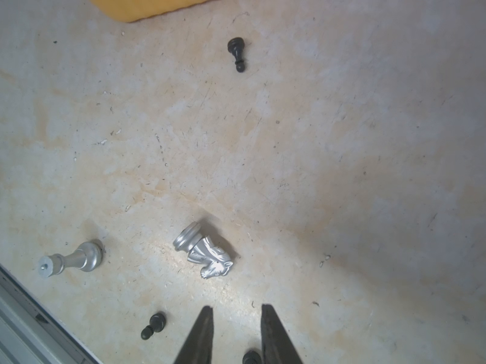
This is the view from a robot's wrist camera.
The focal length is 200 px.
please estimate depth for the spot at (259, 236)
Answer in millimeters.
Maybe 177 millimeters.
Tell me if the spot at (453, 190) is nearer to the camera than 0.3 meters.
Yep
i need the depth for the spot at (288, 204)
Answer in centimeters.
Looks like 17.4 centimeters.
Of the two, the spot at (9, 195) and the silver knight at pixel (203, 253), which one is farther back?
I think the spot at (9, 195).
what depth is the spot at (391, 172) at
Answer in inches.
About 6.3 inches.
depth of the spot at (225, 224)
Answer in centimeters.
The camera is 18.5 centimeters from the spot at (225, 224).
